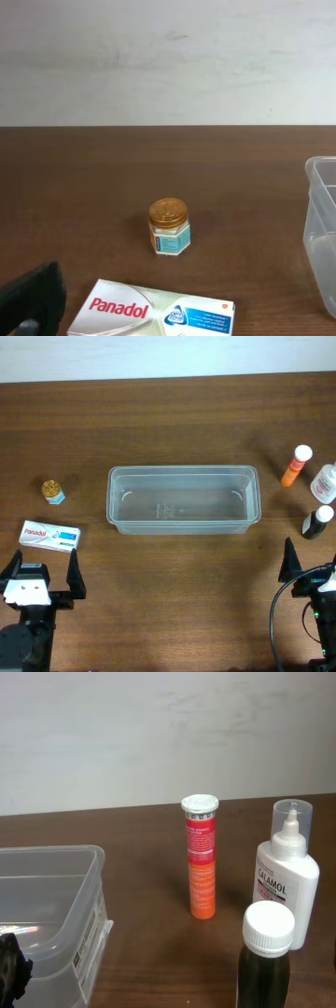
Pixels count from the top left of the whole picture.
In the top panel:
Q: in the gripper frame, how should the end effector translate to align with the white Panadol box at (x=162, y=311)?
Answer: left 3.9 centimetres, down 13.3 centimetres
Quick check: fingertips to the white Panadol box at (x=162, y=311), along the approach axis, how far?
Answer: 9.3 centimetres
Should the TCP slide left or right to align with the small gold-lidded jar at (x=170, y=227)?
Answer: left
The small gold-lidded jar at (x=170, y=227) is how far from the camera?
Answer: 30.2 centimetres
